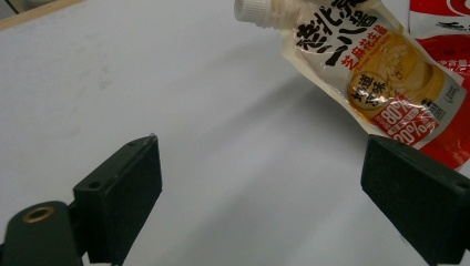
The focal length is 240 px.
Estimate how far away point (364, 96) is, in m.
0.16
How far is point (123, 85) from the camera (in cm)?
22.3
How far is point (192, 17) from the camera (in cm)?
28.4
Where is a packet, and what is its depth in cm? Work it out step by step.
Pixel: (349, 47)
Opposite edges: (335, 98), (400, 24)
Span in the image = sqrt((400 - 335)^2 + (98 - 24)^2) = 98 px
True span ≈ 6.6 cm
Distance = focal length * true span / span in the image = 240 * 6.6 / 98 = 16.2 cm
